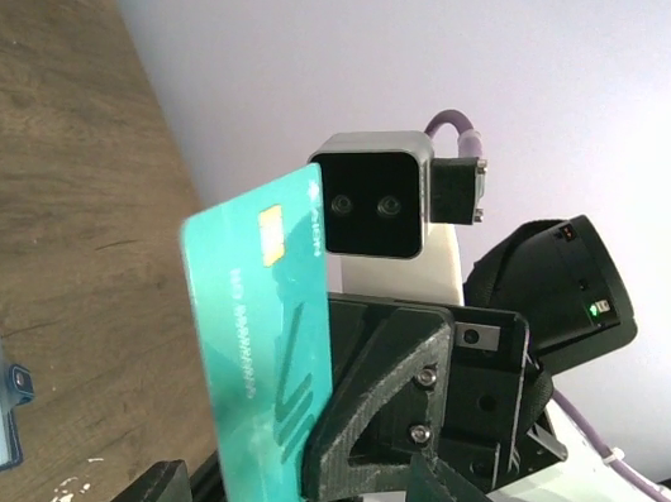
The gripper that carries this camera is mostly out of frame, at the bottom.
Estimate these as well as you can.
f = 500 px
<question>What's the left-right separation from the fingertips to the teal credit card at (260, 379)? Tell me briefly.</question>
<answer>Maybe 0.8 cm left.</answer>
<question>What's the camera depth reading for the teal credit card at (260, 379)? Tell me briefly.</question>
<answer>Depth: 10.3 cm.</answer>
